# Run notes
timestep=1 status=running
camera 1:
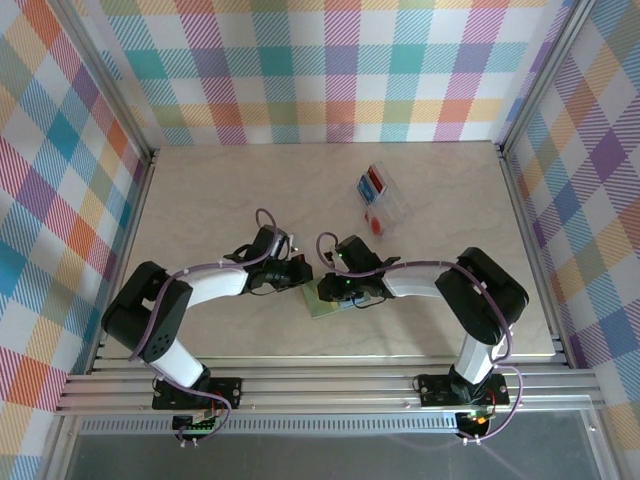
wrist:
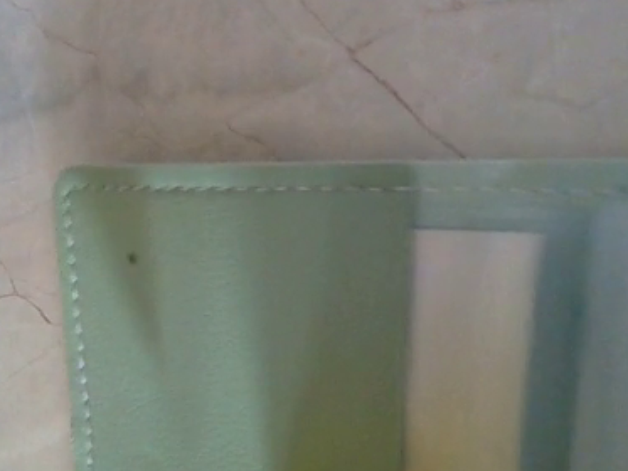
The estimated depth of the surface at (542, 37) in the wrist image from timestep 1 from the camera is 8.1 cm.
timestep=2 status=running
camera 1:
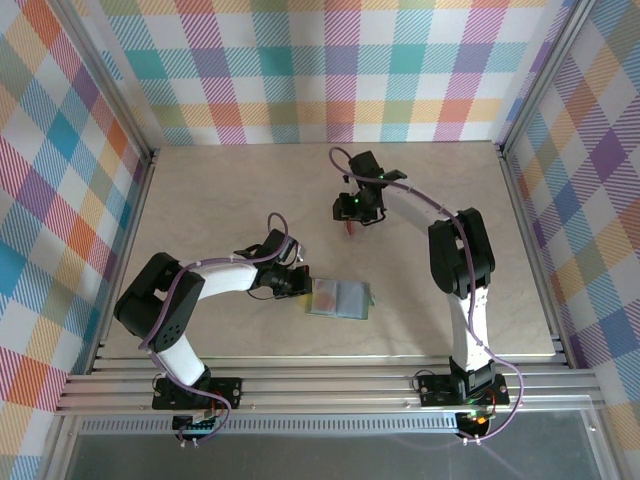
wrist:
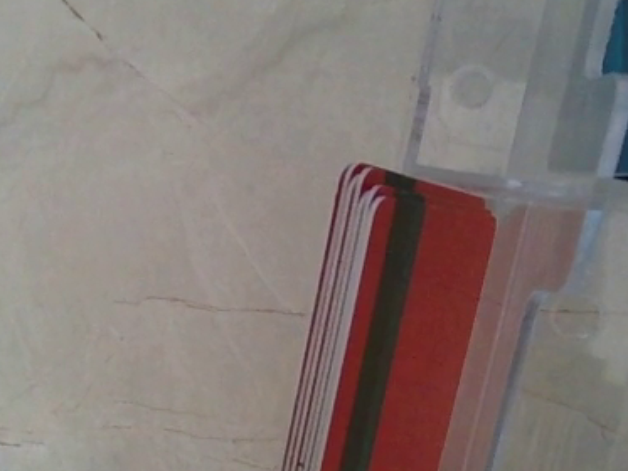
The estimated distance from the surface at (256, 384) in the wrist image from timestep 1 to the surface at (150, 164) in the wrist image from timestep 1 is 3.8 cm.
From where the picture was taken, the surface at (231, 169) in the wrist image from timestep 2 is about 14.9 cm away.
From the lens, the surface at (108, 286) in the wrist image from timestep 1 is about 11.0 cm away.
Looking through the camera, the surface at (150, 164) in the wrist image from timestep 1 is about 10.4 cm away.
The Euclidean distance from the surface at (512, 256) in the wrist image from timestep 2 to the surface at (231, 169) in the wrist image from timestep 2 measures 6.1 cm.
